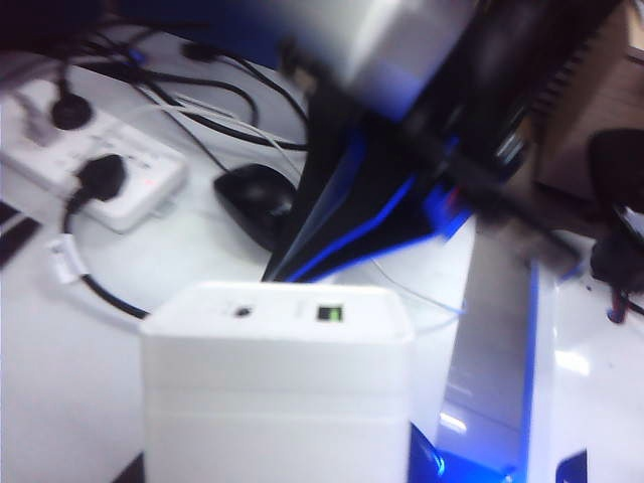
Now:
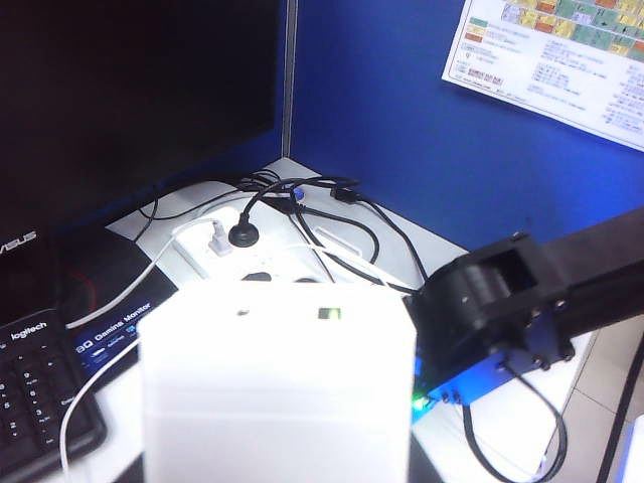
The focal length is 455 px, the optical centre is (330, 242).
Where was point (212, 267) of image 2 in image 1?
[39, 162]
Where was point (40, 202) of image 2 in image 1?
out of view
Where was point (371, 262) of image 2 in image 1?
[252, 125]
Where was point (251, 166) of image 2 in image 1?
[64, 29]
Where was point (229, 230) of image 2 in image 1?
[48, 109]
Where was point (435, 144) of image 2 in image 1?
out of view
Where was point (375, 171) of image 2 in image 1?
[232, 14]
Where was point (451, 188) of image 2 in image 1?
hidden
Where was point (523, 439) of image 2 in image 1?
[443, 278]
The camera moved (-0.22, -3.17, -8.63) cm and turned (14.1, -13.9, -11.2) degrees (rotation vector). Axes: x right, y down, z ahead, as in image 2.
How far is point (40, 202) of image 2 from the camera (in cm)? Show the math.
In image 1: out of view, so can't triangulate
Depth ≈ 37.9 cm
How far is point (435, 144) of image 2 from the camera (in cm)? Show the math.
In image 1: out of view, so can't triangulate
Depth ≈ 68.6 cm
